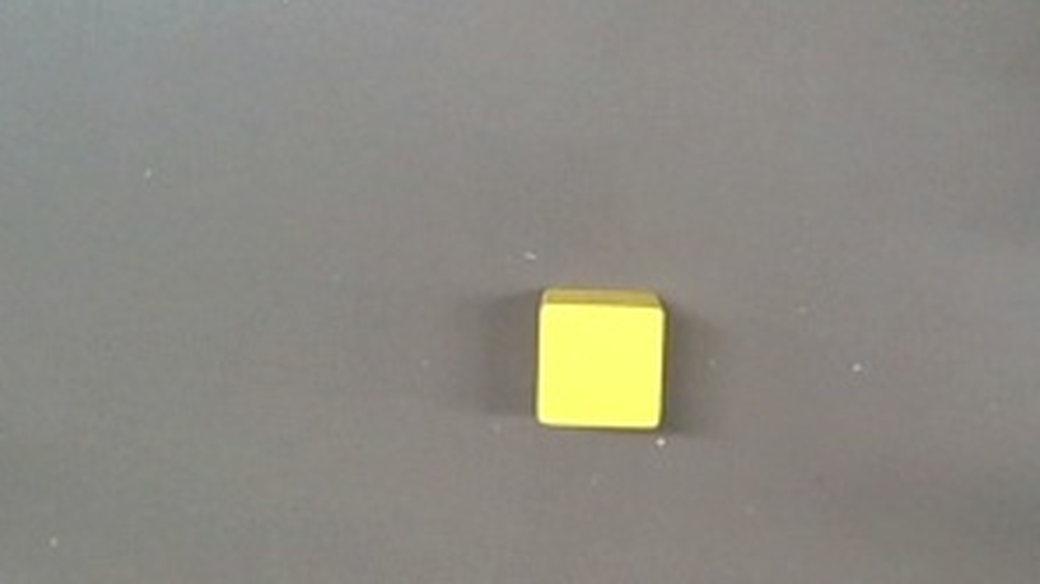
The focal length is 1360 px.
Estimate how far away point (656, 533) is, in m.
0.60
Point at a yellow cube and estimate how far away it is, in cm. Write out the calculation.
Location: (597, 337)
Edges: (600, 292), (600, 428)
Size in the image = 428 - 292 = 136 px
True size: about 5.5 cm
Depth = focal length * true size / size in the image = 1360 * 5.5 / 136 = 55.0 cm
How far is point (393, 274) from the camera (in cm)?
58.8
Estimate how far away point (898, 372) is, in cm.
59.9
